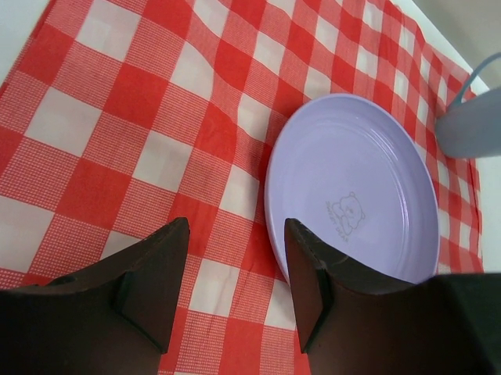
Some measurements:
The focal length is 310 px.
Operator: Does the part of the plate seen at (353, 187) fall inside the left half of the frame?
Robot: no
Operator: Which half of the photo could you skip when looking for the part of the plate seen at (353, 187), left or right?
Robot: left
